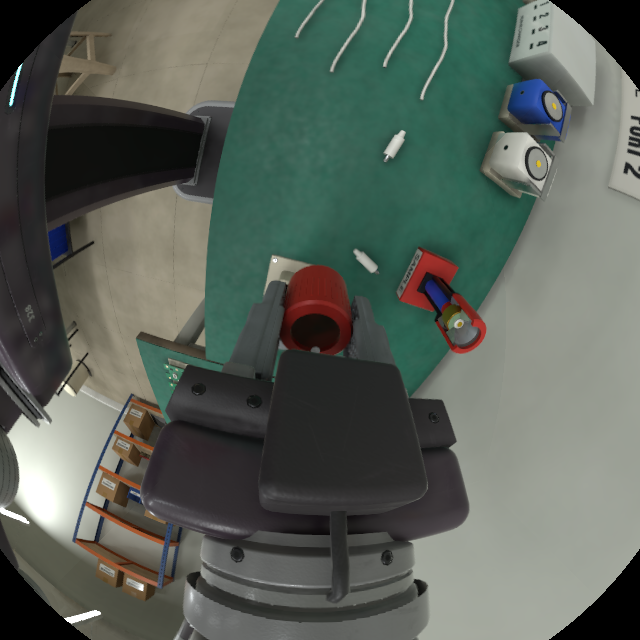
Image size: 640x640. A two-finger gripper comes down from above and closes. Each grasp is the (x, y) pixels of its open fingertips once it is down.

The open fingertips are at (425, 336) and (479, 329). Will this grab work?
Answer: Yes

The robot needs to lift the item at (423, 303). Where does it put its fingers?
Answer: [[435, 335], [477, 303]]

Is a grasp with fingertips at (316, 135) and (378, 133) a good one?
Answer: No

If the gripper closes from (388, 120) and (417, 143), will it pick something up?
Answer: No

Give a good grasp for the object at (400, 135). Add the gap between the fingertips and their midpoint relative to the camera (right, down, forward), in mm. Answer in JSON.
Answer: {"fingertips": [[380, 137], [405, 154]], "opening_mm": 34, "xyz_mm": [83, -196, 208]}

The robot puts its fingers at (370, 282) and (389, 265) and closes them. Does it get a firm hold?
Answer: No

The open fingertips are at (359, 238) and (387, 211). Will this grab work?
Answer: No

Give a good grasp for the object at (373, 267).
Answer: [[357, 269], [376, 252]]

